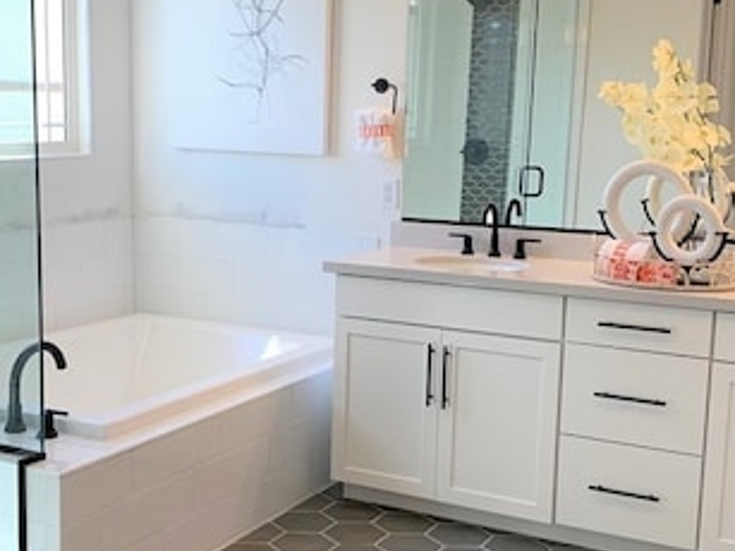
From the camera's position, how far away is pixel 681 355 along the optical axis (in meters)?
3.41

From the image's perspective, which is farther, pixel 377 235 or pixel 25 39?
pixel 377 235

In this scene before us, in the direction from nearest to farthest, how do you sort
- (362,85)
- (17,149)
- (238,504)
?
(17,149), (238,504), (362,85)

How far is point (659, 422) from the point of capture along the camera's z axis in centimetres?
346

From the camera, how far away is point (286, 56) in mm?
4456

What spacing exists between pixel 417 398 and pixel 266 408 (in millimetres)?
503

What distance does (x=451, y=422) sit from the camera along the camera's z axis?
3.77 m

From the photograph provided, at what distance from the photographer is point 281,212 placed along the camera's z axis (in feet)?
15.0

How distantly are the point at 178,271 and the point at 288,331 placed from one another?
593 mm

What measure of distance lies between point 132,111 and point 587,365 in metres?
2.33

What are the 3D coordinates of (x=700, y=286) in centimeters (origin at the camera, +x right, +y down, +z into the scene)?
(100, 3, 349)

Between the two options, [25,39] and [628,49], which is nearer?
[25,39]

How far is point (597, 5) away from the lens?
3.94 metres

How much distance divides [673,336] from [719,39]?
1.03m

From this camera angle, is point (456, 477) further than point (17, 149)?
Yes

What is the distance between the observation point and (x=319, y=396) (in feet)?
13.4

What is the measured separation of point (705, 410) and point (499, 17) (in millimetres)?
1577

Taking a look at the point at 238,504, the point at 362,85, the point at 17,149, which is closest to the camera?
the point at 17,149

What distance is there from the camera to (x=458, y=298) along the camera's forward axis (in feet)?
12.1

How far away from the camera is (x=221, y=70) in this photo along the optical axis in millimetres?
4594

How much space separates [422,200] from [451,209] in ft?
0.39

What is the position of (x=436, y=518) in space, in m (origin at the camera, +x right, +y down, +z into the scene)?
(0.23, 0.83, 3.91)

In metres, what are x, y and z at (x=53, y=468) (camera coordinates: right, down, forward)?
(-0.82, 0.50, 2.94)
